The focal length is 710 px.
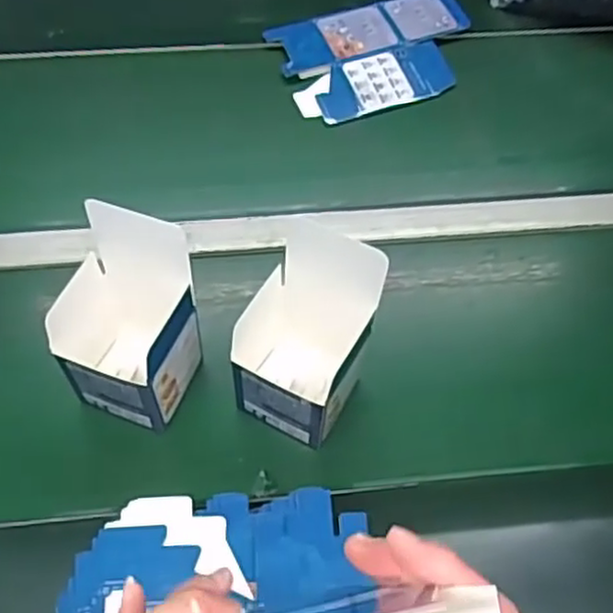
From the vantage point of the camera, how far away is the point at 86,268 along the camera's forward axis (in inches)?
21.17

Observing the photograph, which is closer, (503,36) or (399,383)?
(399,383)

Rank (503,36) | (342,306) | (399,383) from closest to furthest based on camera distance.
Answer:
(342,306) < (399,383) < (503,36)

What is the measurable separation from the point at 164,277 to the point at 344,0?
0.590 metres

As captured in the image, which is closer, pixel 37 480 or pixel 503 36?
pixel 37 480

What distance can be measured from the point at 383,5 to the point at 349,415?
49.9 cm

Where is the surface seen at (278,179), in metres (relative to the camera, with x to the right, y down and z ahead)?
(-0.030, -0.136, 0.759)

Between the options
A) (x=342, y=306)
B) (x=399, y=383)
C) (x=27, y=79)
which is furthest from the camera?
(x=27, y=79)

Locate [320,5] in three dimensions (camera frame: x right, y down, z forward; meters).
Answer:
(0.019, -0.407, 0.958)

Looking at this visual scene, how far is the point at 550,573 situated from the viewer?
1.799ft

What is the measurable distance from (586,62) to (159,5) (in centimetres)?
52.6

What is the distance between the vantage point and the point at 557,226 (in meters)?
0.718

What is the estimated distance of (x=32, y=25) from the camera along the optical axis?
2.637 ft

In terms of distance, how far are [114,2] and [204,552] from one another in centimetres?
63.0

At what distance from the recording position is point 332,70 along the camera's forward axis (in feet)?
2.611

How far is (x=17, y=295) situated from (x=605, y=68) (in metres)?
0.745

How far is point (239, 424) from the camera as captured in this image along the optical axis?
0.612 metres

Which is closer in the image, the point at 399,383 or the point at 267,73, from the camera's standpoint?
the point at 399,383

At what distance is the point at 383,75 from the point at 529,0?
20.5 cm

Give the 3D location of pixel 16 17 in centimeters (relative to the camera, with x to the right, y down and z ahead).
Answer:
(-33.1, -32.9, 80.3)

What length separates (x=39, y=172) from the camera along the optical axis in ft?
2.605

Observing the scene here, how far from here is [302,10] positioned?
0.962m

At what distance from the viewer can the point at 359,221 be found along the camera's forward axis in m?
0.716
